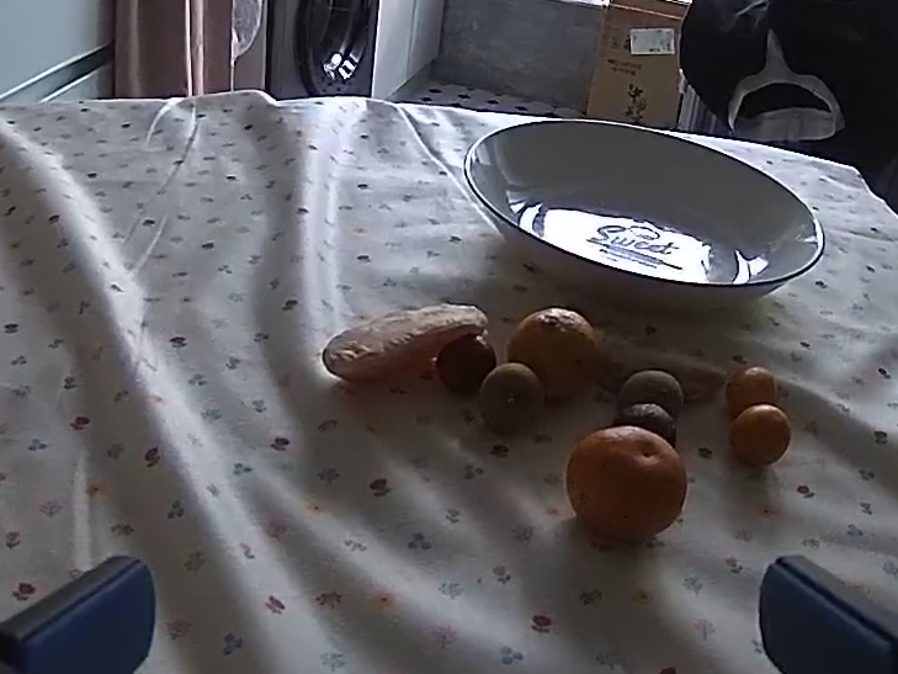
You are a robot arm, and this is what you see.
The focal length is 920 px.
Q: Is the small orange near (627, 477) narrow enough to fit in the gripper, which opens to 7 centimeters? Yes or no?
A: Yes.
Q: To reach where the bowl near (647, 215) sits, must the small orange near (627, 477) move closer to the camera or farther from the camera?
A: Farther.
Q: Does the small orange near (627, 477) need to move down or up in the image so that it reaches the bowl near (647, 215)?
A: Up.
